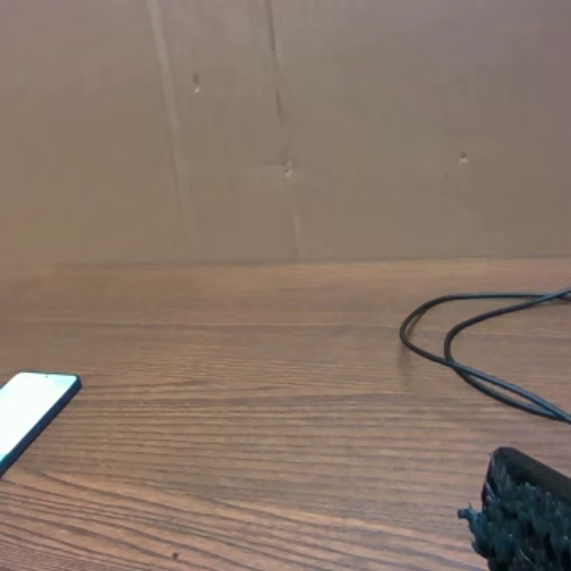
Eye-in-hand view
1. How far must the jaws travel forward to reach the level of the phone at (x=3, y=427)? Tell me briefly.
Approx. 260mm.
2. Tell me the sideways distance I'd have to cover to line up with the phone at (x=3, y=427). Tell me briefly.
Roughly 193mm to the left for the phone at (x=3, y=427).
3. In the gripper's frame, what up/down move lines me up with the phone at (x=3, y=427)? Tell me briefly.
Move 211mm down.
